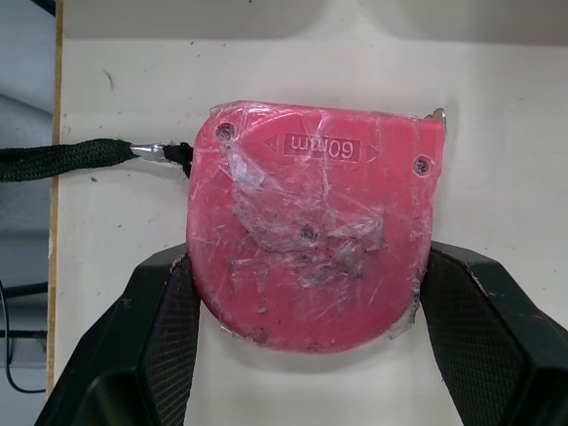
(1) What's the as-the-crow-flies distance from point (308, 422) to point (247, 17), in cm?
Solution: Approx. 11 cm
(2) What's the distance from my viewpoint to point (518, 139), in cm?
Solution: Approx. 10 cm
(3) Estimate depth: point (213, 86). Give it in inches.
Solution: Approx. 4 in
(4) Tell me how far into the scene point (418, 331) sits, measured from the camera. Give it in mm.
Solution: Approx. 101 mm
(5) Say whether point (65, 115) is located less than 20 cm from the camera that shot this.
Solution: Yep
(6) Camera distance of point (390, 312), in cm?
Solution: Approx. 8 cm
